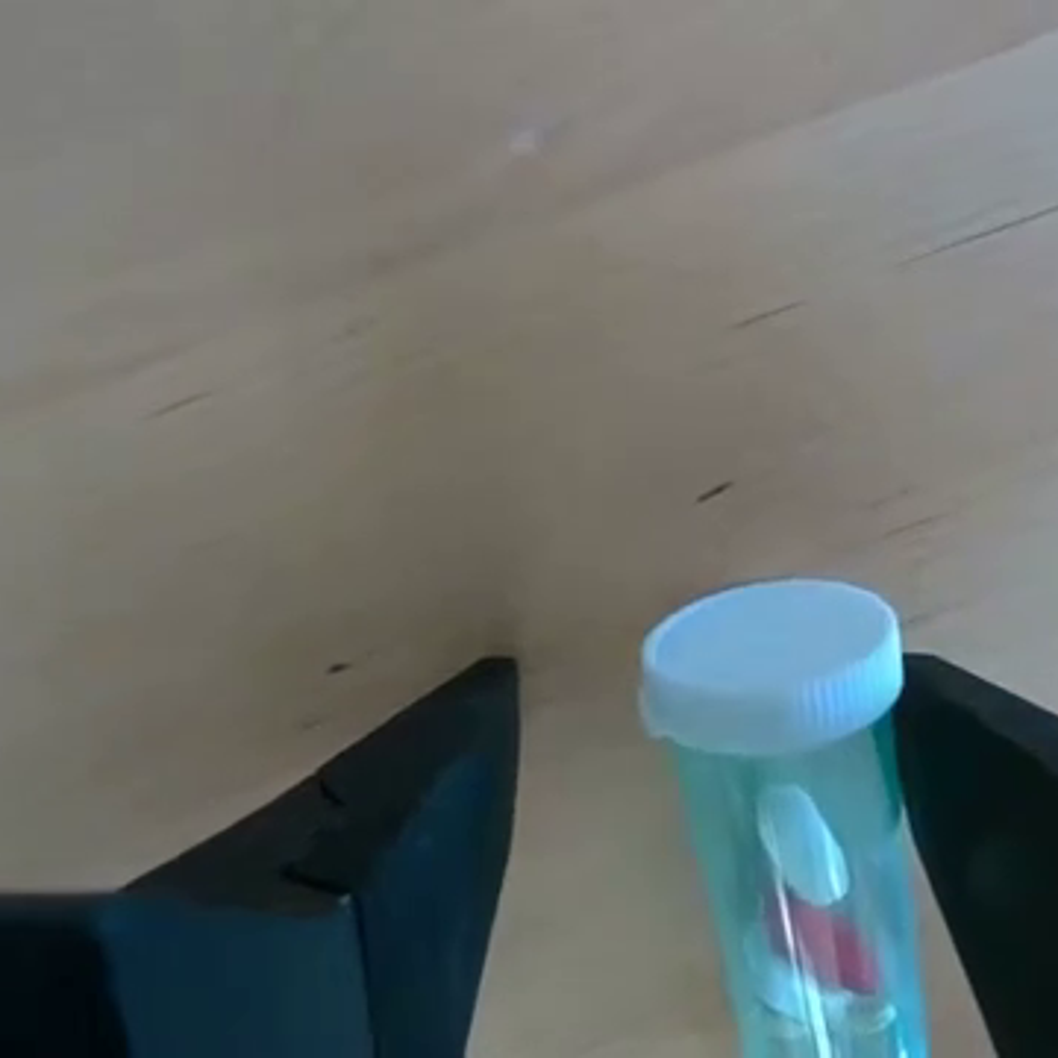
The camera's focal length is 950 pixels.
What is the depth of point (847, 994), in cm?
10.7
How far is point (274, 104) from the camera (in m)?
0.09
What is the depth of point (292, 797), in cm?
7.2
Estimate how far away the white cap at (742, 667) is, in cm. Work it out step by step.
True size ~ 2.6 cm
Opposite edges: (645, 667), (900, 667)
Size in the image = 900 - 645 = 255 px
Distance from the camera = focal length * true size / size in the image = 950 * 2.6 / 255 = 9.7 cm
